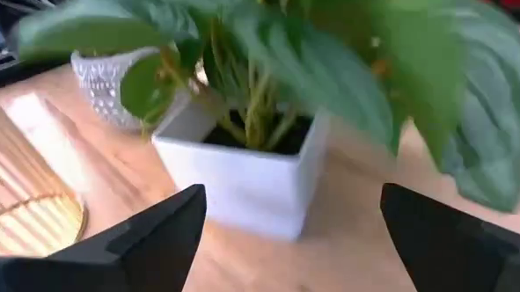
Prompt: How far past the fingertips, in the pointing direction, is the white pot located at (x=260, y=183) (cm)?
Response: about 2.3cm

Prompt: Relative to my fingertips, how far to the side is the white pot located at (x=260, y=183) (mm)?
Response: left: 16mm

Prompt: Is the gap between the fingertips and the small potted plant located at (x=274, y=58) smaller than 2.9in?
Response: yes

